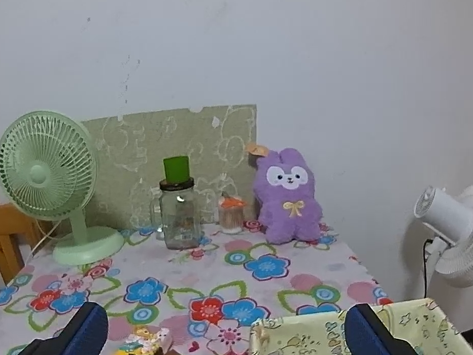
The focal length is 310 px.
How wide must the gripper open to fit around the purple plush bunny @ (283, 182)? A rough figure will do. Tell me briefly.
Edge to edge, the purple plush bunny @ (283, 182) spans 0.12 meters.

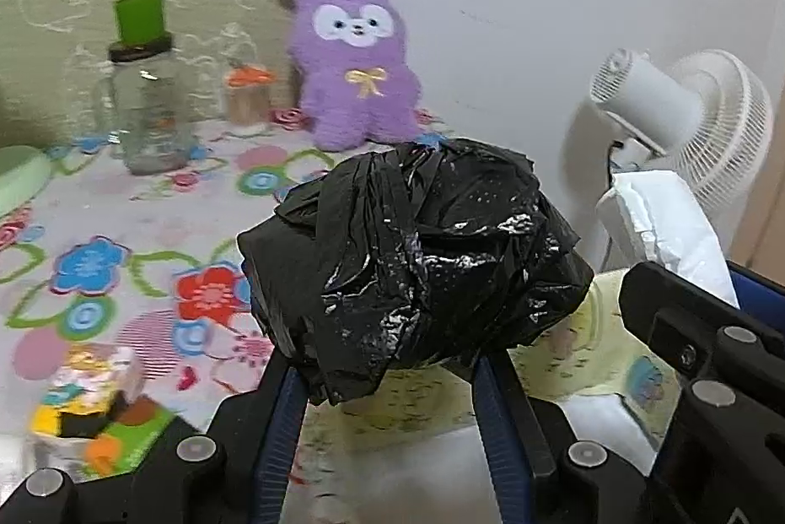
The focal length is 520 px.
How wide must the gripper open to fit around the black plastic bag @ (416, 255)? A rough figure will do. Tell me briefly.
Edge to edge, the black plastic bag @ (416, 255) spans 0.04 meters.

